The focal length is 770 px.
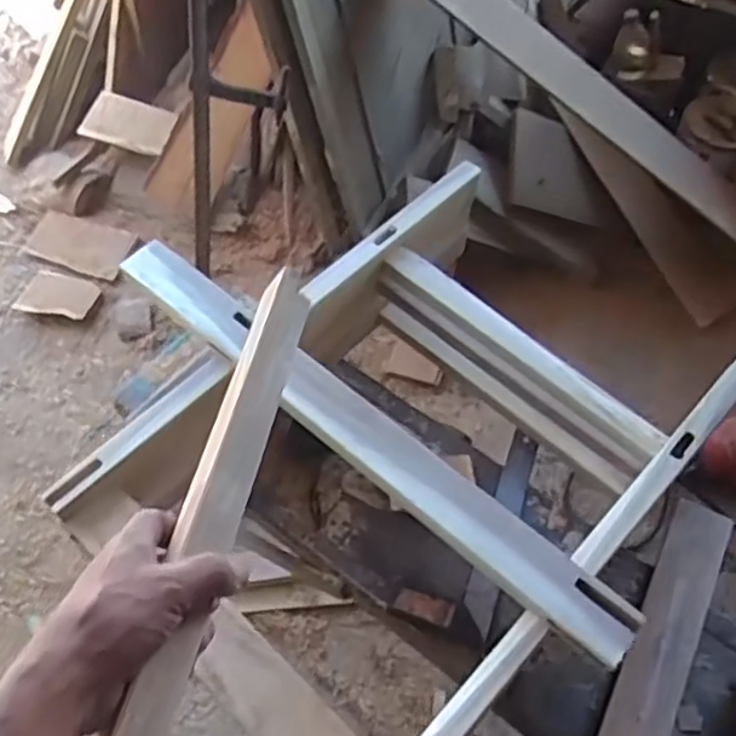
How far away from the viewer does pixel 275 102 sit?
1.423m

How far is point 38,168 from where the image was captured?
2.116 m

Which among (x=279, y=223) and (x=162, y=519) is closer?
(x=162, y=519)

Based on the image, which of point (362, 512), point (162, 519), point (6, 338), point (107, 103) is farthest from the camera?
point (107, 103)

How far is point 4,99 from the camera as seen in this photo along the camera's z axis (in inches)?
90.28

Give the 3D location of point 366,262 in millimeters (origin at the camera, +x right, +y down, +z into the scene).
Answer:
(-3, -147, 1068)

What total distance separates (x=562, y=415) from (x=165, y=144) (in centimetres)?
129.5

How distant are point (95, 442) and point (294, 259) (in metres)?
0.647

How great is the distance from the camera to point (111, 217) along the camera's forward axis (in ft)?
6.572

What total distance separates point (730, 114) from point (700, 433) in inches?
52.15

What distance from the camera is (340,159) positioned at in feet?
5.535

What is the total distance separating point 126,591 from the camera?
0.388 m

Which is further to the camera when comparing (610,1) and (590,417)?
(610,1)

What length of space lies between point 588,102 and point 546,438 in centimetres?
87.6

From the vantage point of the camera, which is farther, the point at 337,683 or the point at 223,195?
the point at 223,195

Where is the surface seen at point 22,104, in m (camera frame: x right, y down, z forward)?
(-0.989, -0.753, 2.208)

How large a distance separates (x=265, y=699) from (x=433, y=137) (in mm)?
1498

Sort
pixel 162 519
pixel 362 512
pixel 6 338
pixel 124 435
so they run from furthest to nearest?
pixel 6 338 → pixel 362 512 → pixel 124 435 → pixel 162 519

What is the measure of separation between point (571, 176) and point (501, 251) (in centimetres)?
31.1

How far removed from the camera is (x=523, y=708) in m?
0.902

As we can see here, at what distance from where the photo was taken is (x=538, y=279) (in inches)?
71.81

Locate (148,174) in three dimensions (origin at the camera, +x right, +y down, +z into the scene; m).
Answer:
(-0.554, -0.487, 1.945)

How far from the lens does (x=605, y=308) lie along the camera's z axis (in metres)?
1.858
